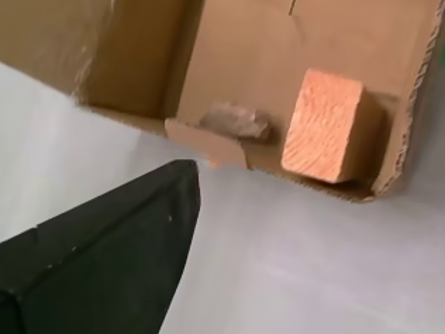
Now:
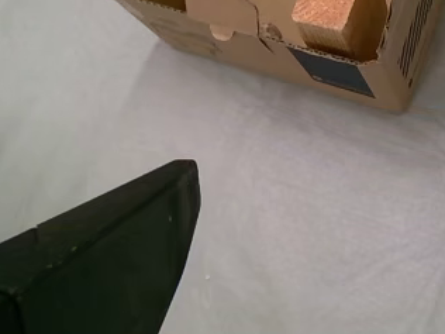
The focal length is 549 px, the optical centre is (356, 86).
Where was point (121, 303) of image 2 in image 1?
on the gripper
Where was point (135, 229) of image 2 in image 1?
on the gripper
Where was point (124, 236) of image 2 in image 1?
on the gripper
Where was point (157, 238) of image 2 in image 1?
on the gripper
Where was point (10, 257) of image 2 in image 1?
on the gripper
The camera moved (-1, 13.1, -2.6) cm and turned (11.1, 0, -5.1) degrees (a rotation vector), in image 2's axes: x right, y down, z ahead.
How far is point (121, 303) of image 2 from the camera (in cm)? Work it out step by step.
Same point in image 1: it moves with the camera, so can't triangulate
Depth ≈ 7.8 cm
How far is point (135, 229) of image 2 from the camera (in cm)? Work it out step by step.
Same point in image 1: it moves with the camera, so can't triangulate
Depth ≈ 8.2 cm
